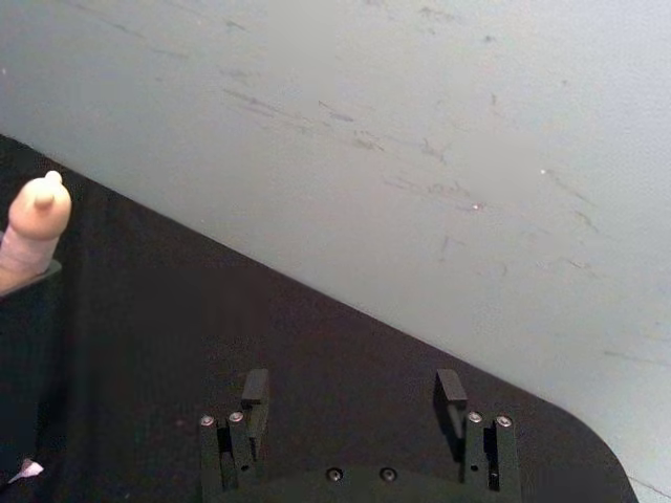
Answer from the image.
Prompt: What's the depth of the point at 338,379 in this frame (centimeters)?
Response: Estimated at 34.2 centimeters.

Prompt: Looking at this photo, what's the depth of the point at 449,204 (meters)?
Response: It's about 0.387 meters away.

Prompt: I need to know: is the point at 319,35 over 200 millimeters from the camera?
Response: Yes

